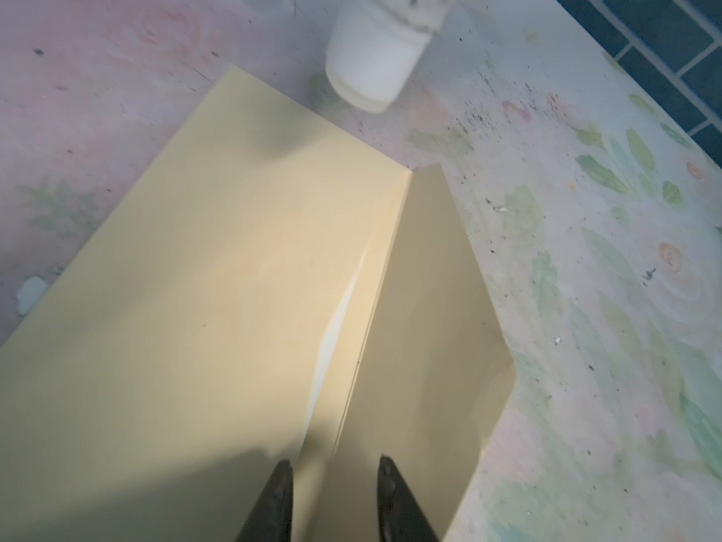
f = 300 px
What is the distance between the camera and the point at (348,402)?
Roughly 0.117 meters.
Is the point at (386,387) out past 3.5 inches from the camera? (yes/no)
Yes.
